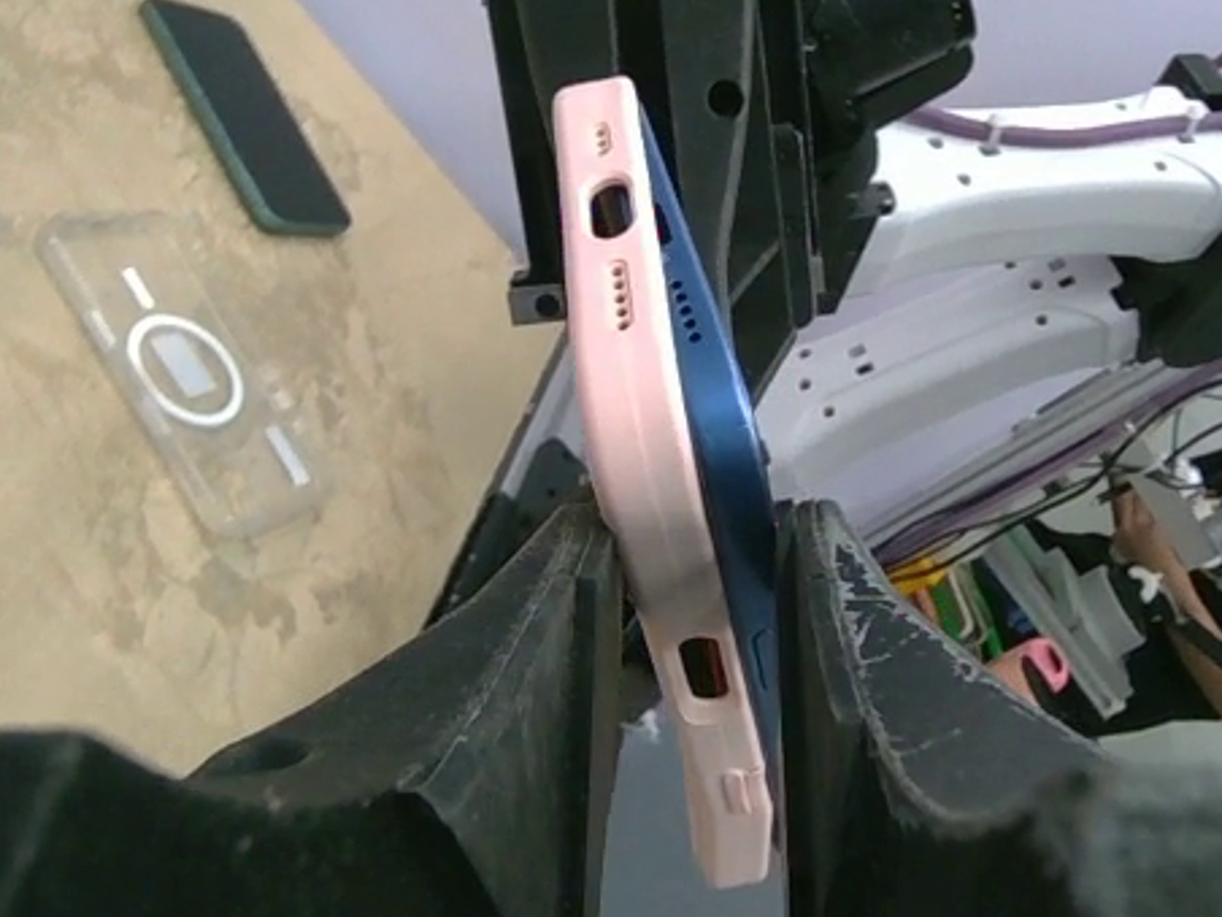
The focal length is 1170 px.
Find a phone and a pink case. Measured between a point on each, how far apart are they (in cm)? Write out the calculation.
Phone: pixel (204, 44), depth ~ 62.3 cm
Pink case: pixel (617, 282), depth ~ 13.7 cm
Offset across the image ~ 32.2 cm
Depth offset = 62.3 - 13.7 = 48.6 cm
Total distance = sqrt(offset across the image**2 + depth offset**2) = sqrt(32.2**2 + 48.6**2) = 58.3 cm
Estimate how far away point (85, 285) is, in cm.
47.0
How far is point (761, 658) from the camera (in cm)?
14.2
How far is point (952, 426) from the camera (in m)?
0.904
